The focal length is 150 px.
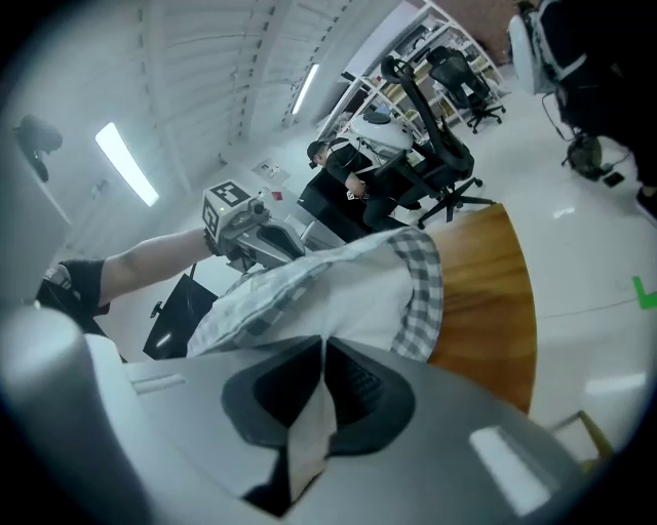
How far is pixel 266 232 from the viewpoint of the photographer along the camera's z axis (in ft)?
0.909

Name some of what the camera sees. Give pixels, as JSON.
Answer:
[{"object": "checked hem", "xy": [423, 287]}]
